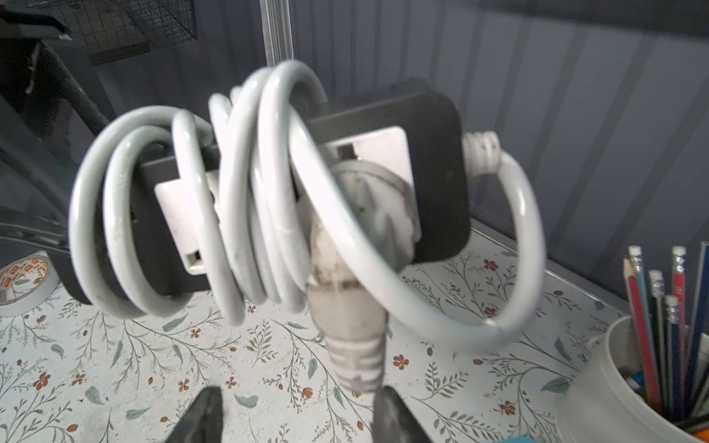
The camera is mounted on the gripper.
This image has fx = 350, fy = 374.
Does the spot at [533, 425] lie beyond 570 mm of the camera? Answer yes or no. no
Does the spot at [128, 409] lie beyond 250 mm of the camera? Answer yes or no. yes
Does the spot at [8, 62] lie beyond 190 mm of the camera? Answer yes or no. no
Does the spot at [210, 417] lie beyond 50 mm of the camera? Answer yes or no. yes
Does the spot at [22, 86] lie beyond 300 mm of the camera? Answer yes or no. no
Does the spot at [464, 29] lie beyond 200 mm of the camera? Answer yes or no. yes
